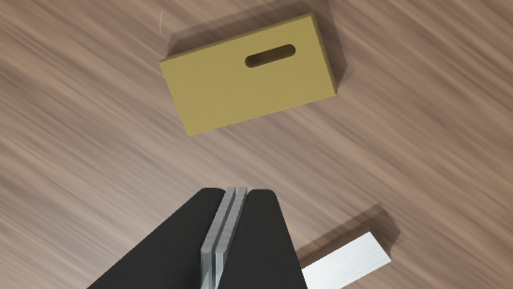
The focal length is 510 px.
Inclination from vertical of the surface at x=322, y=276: 90 deg
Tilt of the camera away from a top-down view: 25 deg
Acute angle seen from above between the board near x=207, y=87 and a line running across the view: 20 deg
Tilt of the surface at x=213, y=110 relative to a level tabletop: 0 deg
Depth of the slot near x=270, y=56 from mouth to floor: 0.8 cm
